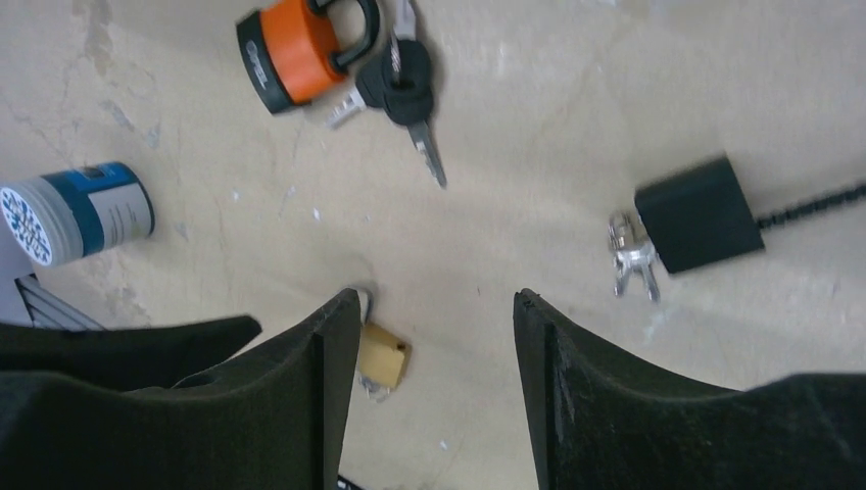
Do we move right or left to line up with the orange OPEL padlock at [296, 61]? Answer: left
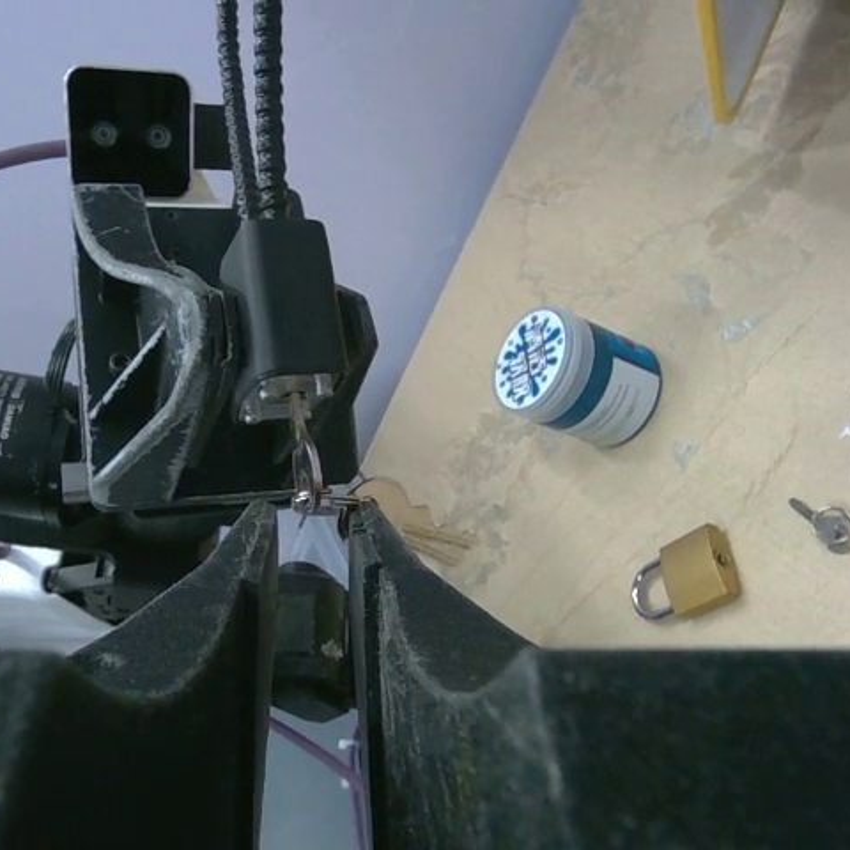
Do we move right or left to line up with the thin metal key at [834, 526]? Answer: right
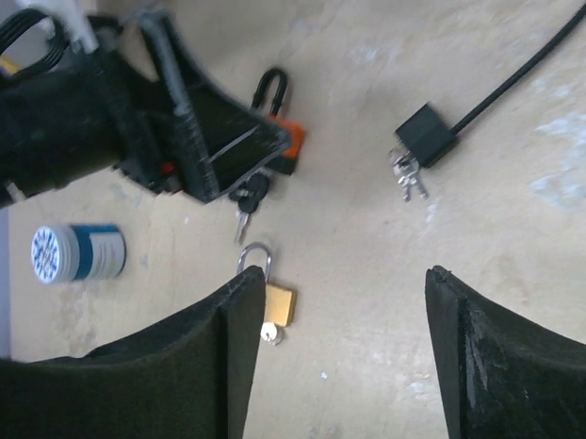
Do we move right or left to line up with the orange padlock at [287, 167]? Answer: left
